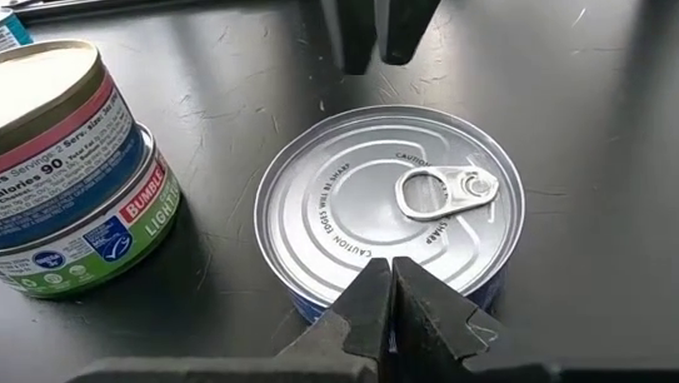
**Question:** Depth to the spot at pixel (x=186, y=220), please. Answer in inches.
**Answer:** About 7.5 in.

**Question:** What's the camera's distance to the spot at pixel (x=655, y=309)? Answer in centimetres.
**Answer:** 12.3 cm or so.

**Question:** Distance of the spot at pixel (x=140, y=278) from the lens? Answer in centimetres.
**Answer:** The spot at pixel (x=140, y=278) sits about 17.1 cm away.

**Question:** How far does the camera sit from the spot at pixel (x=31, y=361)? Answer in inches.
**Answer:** It's about 6.0 in away.

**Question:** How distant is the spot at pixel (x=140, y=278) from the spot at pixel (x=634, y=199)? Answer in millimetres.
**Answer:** ~204 mm

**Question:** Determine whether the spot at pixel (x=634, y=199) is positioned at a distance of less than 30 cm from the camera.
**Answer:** yes

